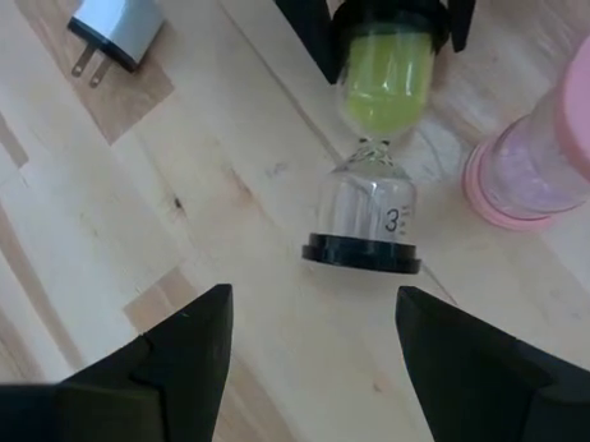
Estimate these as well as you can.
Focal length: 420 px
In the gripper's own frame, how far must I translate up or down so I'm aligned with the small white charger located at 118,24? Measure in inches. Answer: 3.1 inches up
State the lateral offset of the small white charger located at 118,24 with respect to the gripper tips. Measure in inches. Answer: 3.3 inches left
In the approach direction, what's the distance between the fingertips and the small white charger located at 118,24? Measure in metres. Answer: 0.115 metres
